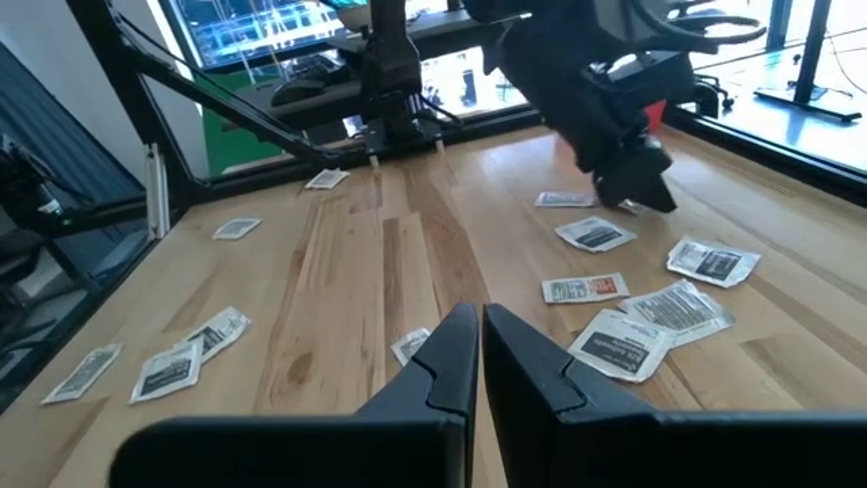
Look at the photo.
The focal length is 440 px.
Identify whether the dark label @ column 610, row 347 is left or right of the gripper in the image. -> From what I can see, right.
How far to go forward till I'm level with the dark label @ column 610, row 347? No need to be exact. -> 6 in or so.
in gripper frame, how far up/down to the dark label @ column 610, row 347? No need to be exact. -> You'd move 4 in down.
